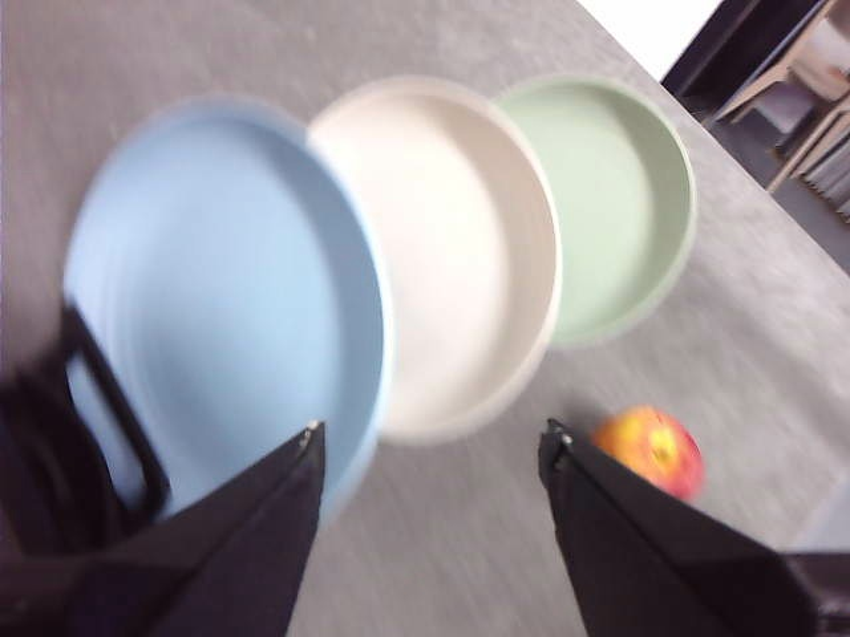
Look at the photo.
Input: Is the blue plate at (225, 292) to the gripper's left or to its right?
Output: left
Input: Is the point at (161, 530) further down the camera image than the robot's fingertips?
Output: yes
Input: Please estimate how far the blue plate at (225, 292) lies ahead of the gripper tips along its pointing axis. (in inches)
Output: 7 inches
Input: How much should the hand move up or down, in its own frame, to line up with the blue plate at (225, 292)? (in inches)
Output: down 1 inch
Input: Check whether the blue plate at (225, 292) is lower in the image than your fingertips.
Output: no
